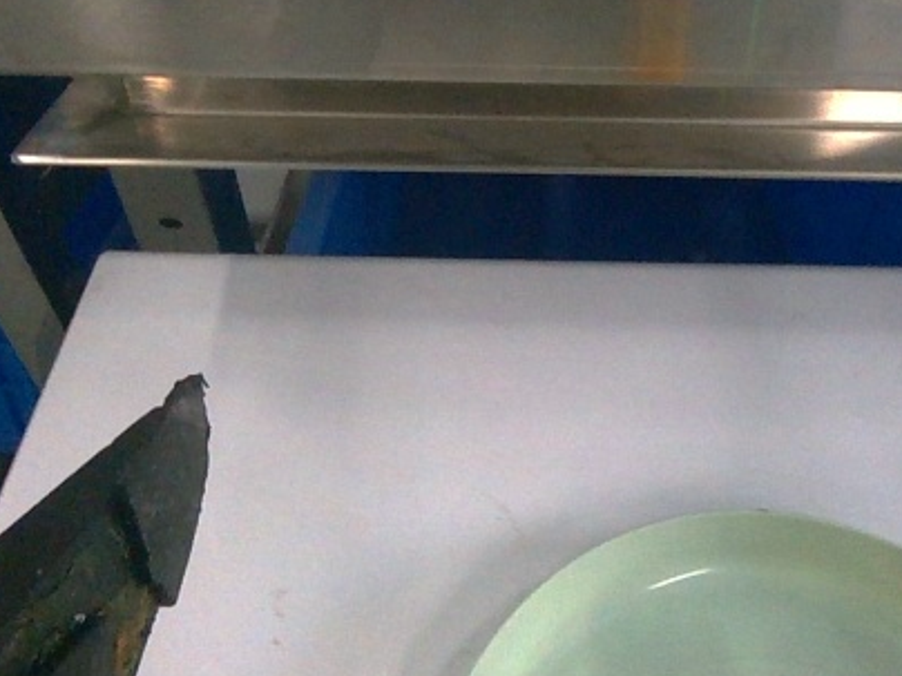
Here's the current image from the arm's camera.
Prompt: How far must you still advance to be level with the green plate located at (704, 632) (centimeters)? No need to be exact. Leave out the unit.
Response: 9

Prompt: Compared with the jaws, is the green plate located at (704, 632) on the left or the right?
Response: right

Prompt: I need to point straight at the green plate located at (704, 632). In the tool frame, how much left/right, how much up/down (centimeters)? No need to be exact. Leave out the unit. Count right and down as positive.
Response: (5, 15)

